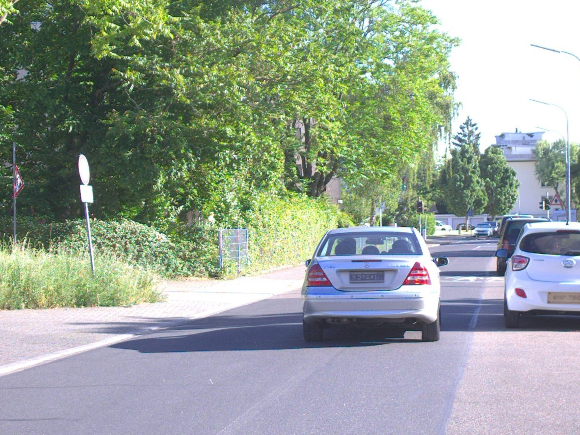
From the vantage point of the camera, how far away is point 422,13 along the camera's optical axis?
59.7 m

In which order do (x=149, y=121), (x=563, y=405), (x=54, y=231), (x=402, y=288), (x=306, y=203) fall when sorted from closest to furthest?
(x=563, y=405), (x=402, y=288), (x=149, y=121), (x=54, y=231), (x=306, y=203)

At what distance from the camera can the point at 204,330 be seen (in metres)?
22.1

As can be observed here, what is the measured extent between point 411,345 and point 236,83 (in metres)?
16.5

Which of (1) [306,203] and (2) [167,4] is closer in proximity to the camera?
(2) [167,4]

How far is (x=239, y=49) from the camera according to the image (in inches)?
1375

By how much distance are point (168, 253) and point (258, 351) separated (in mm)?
19302

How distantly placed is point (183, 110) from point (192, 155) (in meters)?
1.65

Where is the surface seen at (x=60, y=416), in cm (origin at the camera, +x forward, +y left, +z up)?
(1152, 188, -163)

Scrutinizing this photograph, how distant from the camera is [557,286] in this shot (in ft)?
62.9

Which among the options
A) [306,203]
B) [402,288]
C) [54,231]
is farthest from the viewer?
[306,203]

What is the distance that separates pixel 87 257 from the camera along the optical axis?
29.0m

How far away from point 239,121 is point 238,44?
6.94ft

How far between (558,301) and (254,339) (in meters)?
4.19

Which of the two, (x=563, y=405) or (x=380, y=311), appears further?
(x=380, y=311)

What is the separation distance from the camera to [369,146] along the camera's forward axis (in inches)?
2365

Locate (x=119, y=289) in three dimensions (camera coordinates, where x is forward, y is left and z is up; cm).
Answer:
(2698, 328, -137)

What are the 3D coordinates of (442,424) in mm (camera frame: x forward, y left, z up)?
(10525, -1136, -1539)

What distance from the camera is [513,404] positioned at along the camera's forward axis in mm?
11720

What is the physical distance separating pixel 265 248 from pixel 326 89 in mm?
8371

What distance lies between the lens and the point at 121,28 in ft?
99.8

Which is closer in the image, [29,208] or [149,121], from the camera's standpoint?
[149,121]

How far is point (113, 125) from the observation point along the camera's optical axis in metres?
33.5
